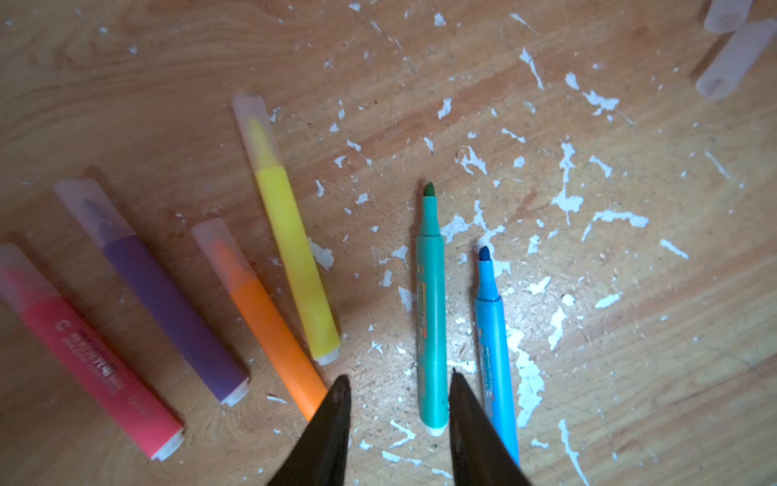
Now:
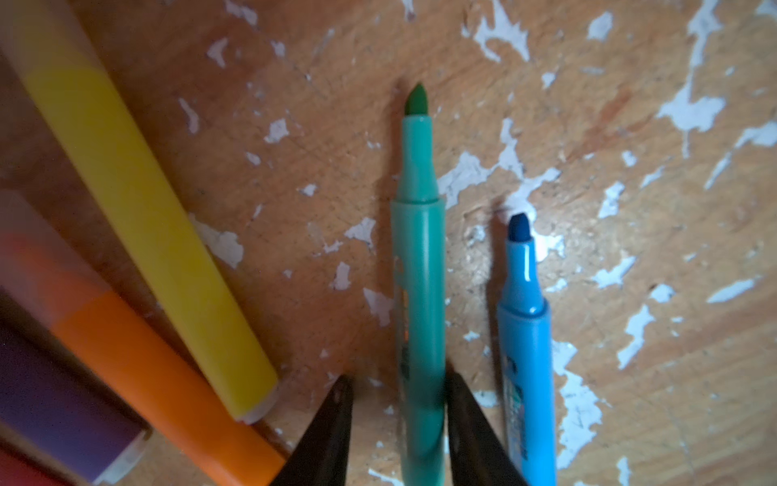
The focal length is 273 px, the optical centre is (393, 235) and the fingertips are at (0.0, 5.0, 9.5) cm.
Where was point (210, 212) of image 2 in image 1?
[319, 237]
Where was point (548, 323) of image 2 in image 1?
[502, 308]
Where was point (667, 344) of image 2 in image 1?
[577, 334]
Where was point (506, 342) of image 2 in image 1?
[479, 321]
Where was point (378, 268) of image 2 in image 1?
[408, 274]
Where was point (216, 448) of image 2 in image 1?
[301, 380]
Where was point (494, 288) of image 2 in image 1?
[473, 291]
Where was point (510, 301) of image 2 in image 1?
[480, 295]
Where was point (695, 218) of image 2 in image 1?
[579, 257]
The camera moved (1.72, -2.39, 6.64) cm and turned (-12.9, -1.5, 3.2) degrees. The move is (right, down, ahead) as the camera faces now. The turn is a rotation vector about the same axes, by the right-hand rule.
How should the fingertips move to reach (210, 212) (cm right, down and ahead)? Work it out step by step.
In image 1: (319, 237)
Lens distortion: small
Without the rotation = (319, 237) rotated by (12.9, 1.5, -3.2) degrees = (324, 179)
Parallax in x = 324 - 210 = 114 px
Pixels from centre = 324 - 393 = -69 px
Depth = (focal length · move right - pixels from centre · move ahead) / parallax = (273 · 1.72 - (-69) · 6.64) / 114 = (469.56 - (-458.16)) / 114 = 927.72 / 114 = 8.1 cm
Right of the camera = (x - centre x) · depth / focal length = (210 - 393) · 8.1 / 273 = -5.4 cm
Down from the camera = (y - centre y) · depth / focal length = (212 - 235) · 8.1 / 273 = -0.7 cm
From the fingertips = (right, down, depth) - fingertips = (-5.4, -0.7, 8.1) - (0.0, 5.0, 9.5) = (-5.4, -5.7, -1.4) cm
Between the fingers? no
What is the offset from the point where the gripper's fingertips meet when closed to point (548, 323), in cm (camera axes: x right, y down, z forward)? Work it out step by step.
In image 1: (502, 308)
Lens distortion: small
Without the rotation = (502, 308) rotated by (12.9, 1.5, -3.2) degrees = (509, 239)
Parallax in y = 239 - 323 = -84 px
Pixels from centre = 239 - 235 = 4 px
Depth = (focal length · move down - pixels from centre · move ahead) / parallax = (273 · (-2.39) - 4 · 6.64) / (-84) = (-652.47 - 26.56) / (-84) = -679.03 / (-84) = 8.1 cm
Right of the camera = (x - centre x) · depth / focal length = (548 - 393) · 8.1 / 273 = 4.6 cm
Down from the camera = (y - centre y) · depth / focal length = (323 - 235) · 8.1 / 273 = 2.6 cm
From the fingertips = (right, down, depth) - fingertips = (4.6, 2.6, 8.1) - (0.0, 5.0, 9.5) = (4.6, -2.4, -1.4) cm
Between the fingers? no
